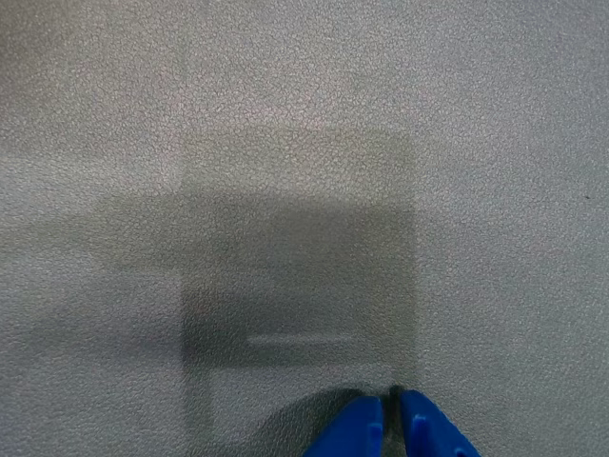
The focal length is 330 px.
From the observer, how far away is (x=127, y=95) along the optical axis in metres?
0.091

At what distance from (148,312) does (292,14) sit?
0.093m

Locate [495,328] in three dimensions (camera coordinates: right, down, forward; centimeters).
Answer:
(5.7, 2.8, 9.8)

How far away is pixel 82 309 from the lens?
8.8cm

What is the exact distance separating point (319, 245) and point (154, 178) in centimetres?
4.9

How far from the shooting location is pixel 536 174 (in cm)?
10.0

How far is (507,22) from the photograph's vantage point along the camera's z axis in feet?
0.328

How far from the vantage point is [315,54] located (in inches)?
3.75

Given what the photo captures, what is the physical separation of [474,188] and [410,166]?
0.067ft

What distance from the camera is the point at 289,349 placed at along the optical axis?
0.093 metres

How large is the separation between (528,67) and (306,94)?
6.9 cm

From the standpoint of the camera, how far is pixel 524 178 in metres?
0.100

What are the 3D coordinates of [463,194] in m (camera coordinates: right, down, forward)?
(0.048, -0.011, 0.098)

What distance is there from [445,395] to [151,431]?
0.272 feet

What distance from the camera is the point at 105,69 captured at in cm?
9.0

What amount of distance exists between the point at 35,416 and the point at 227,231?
72 mm

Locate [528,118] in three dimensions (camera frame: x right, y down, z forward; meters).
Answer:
(0.068, -0.035, 0.100)

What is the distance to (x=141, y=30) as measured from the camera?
0.091m
